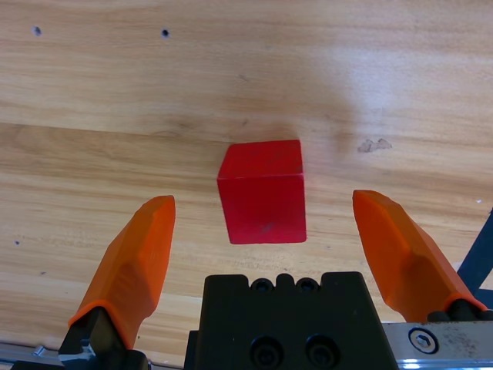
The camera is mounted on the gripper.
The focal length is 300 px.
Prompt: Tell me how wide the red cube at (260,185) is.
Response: About 0.038 m

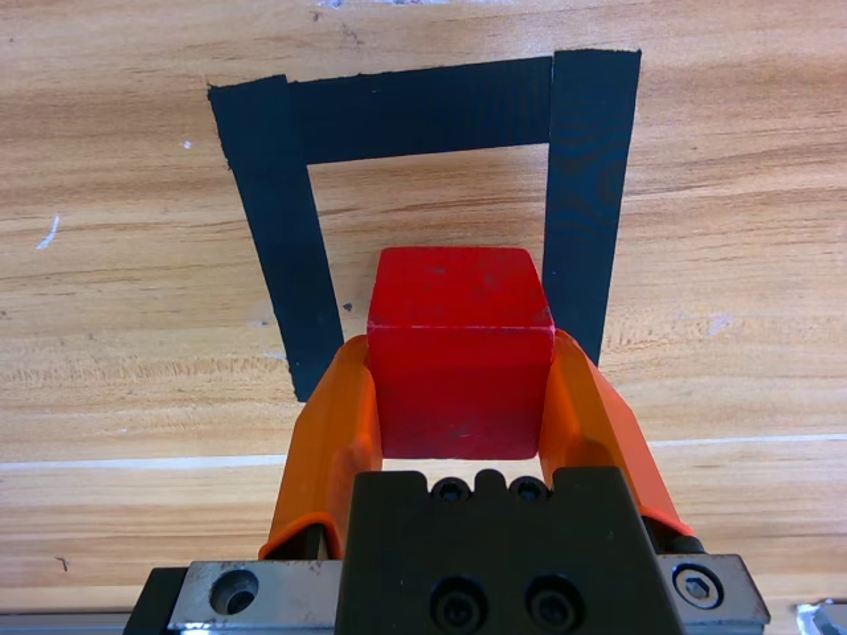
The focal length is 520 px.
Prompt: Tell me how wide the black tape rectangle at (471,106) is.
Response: About 0.019 m

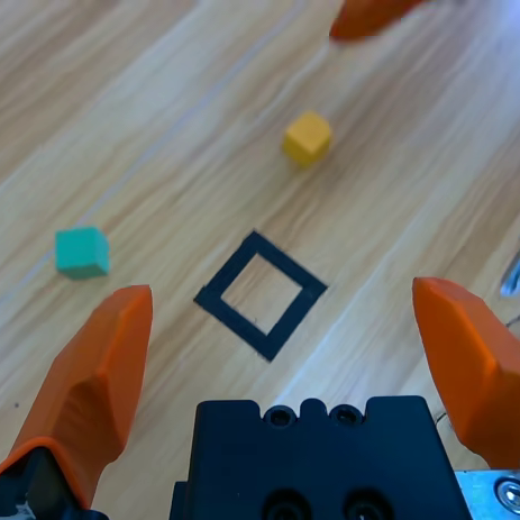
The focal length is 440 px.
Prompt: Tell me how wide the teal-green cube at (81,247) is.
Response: About 0.050 m

